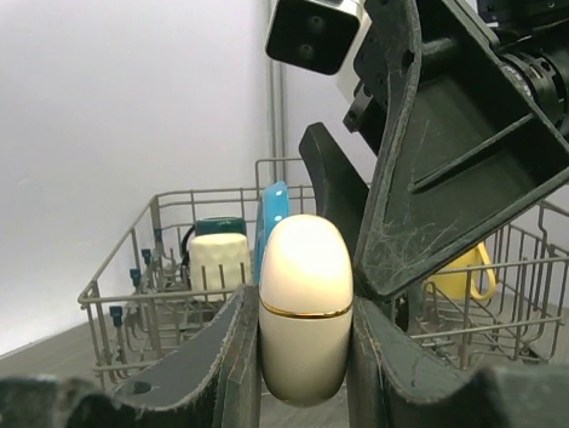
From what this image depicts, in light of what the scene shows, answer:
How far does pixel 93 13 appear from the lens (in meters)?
0.711

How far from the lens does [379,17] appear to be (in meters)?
0.179

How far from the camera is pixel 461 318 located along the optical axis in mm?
635

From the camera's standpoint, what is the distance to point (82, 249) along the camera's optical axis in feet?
2.449

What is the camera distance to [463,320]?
2.052ft

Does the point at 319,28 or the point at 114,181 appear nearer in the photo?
the point at 319,28

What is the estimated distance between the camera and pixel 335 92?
0.937 meters

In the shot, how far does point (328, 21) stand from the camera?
0.234 m

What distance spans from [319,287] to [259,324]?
2.0 centimetres

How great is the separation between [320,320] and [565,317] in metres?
0.716

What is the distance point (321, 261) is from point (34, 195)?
0.677m

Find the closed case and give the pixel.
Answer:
(305, 306)

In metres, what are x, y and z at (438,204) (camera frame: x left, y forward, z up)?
(-0.047, 0.143, 0.003)

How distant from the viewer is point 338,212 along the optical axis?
22.6cm

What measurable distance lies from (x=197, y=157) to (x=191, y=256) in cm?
27.3

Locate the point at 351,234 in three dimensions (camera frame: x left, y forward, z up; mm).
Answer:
(-32, 223, -10)

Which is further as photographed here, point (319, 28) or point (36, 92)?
point (36, 92)
